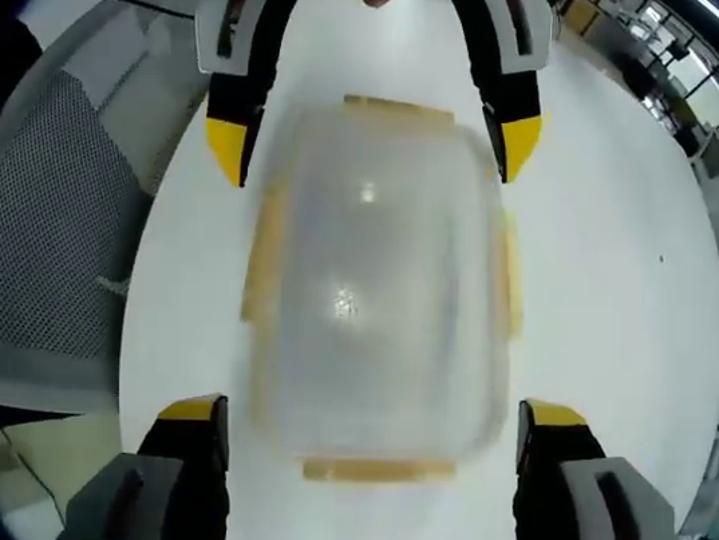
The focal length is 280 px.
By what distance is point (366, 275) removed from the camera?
18.3cm

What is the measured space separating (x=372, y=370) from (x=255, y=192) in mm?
148

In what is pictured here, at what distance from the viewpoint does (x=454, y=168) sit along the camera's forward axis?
211mm

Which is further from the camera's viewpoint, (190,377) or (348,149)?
(348,149)

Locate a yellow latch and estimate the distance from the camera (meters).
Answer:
(375, 469), 0.150 meters

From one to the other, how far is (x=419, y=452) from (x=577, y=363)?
0.152 m

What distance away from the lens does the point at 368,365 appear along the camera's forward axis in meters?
0.168

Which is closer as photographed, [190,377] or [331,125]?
[190,377]

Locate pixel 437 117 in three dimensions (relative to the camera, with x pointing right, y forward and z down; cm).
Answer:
(7.0, 22.6, -14.0)

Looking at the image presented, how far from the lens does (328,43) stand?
0.821 feet

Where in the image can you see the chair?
(46, 233)

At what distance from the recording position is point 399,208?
0.647 feet

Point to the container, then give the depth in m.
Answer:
[375, 287], 0.181 m

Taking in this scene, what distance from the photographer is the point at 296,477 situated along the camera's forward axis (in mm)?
145

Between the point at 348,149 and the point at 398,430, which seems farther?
the point at 348,149

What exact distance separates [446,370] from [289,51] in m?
0.348

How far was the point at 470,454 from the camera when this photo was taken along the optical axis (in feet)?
0.510

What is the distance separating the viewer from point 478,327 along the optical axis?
179 mm

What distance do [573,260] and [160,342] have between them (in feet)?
1.117

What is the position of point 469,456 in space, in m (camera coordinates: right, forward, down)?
(0.076, 0.155, 0.129)
